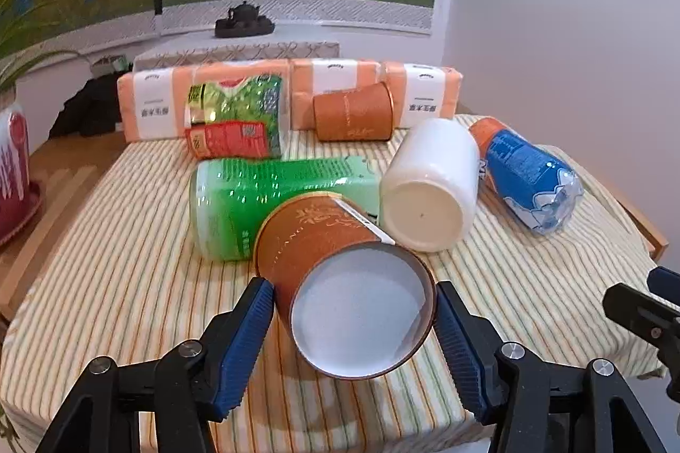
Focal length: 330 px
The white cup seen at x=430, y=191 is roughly 66 mm across.
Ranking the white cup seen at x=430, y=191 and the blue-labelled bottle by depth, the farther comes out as the blue-labelled bottle.
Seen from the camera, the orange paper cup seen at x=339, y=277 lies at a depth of 103 mm.
